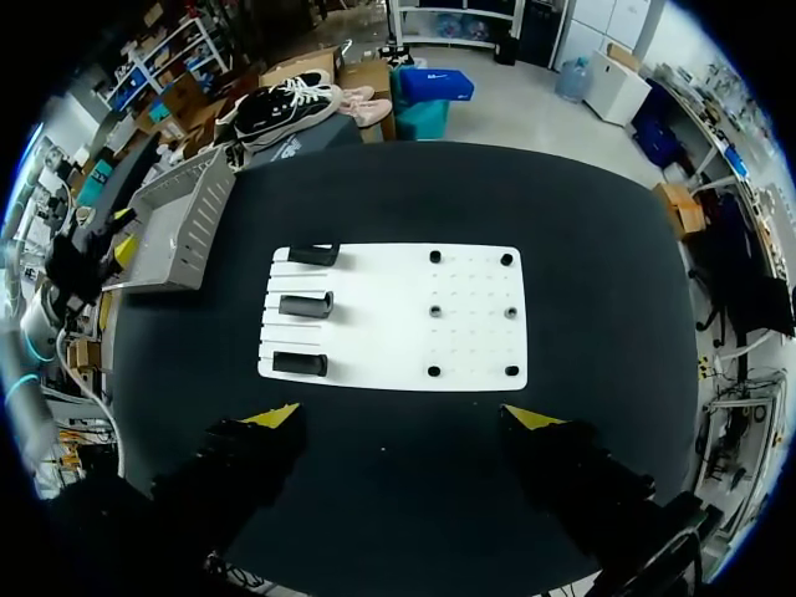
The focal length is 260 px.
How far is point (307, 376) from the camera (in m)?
0.267
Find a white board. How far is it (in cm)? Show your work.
Pixel: (379, 338)
Endpoints: (393, 244), (393, 388)
Span in pixels = 388 − 244 = 144 px
Actual span ≈ 15.7 cm
Distance = focal length × actual span ÷ span in pixels = 260 × 15.7 ÷ 144 = 28.3 cm
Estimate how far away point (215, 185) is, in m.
0.307
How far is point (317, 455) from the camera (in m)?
0.251
